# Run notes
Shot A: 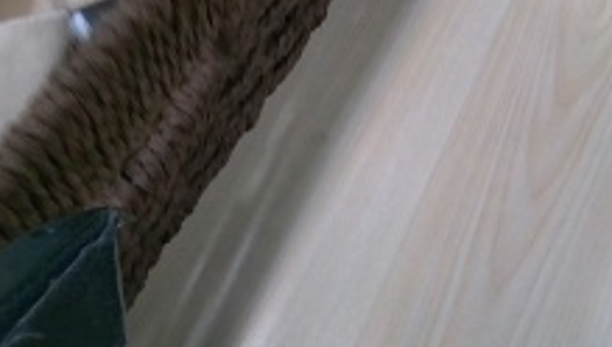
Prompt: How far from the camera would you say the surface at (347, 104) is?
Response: 9.0 inches

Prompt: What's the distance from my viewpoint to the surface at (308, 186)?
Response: 8.4 inches

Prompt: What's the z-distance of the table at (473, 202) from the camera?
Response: 8.5 inches

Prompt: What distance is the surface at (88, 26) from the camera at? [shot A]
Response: 8.5 inches

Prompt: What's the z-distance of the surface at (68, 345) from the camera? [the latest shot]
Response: 3.0 inches

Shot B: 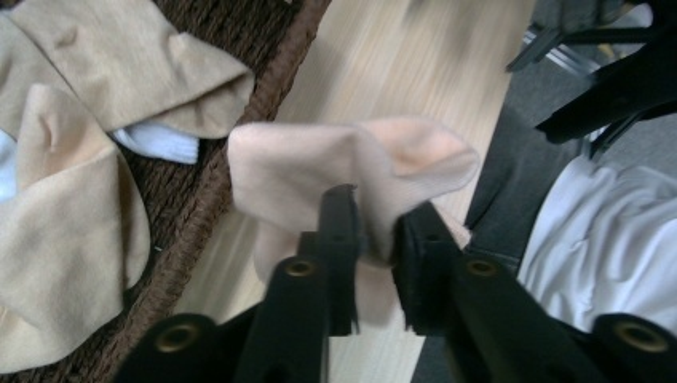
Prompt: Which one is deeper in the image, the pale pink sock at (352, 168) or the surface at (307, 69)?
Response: the surface at (307, 69)

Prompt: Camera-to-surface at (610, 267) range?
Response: 12.2 inches

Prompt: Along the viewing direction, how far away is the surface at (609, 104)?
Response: 17.4 inches

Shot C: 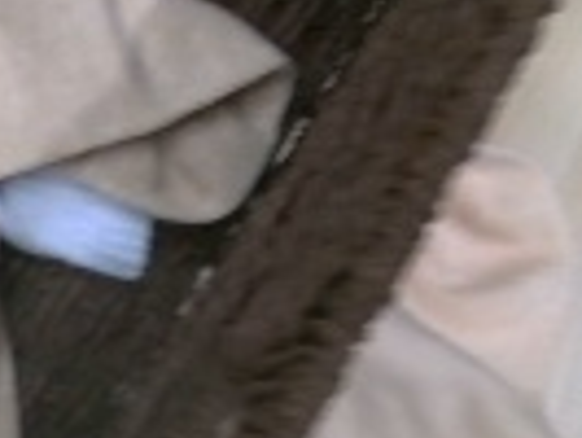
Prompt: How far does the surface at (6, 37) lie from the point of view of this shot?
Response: 8.9 inches

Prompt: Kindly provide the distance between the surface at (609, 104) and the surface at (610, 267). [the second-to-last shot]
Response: 9.7 inches

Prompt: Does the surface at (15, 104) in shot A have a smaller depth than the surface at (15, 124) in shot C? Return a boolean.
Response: true

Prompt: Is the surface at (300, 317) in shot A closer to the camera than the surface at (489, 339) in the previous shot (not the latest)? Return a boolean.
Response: false

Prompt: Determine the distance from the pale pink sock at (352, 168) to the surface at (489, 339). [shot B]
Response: 2.8 inches

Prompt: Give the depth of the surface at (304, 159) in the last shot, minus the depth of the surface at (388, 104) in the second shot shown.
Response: -2.0 inches

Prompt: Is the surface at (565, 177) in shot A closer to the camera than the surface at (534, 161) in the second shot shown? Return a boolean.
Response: true

